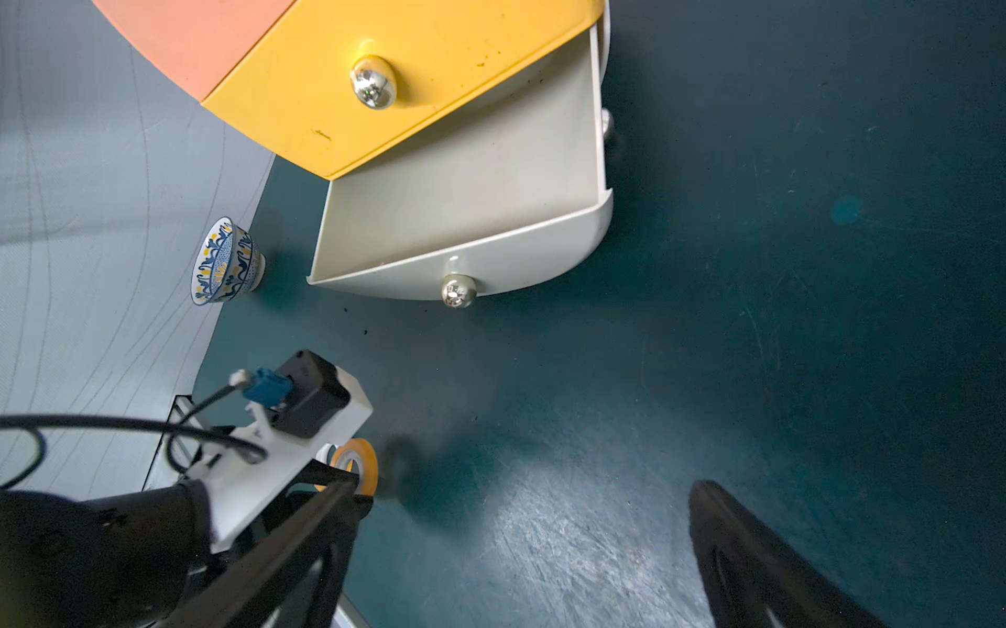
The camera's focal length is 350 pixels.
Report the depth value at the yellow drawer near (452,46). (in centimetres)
~17.7 cm
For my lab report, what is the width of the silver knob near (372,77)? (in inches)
~0.9 in
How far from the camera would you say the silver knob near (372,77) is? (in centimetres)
~17.9 cm
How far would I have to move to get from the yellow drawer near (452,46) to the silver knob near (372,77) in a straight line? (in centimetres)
~4.3 cm
